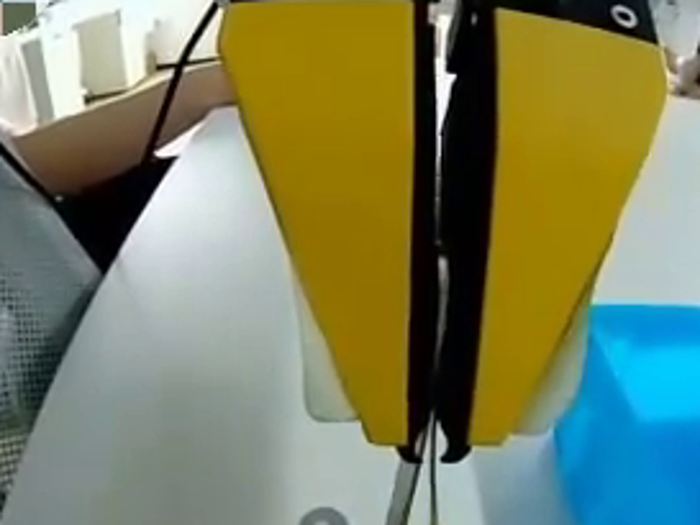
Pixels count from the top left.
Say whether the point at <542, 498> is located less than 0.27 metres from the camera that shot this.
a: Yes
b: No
a: Yes
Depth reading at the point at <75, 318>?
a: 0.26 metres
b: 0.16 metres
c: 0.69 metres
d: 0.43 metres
a: 0.26 metres
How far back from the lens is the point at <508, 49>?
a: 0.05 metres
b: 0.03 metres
a: 0.05 metres
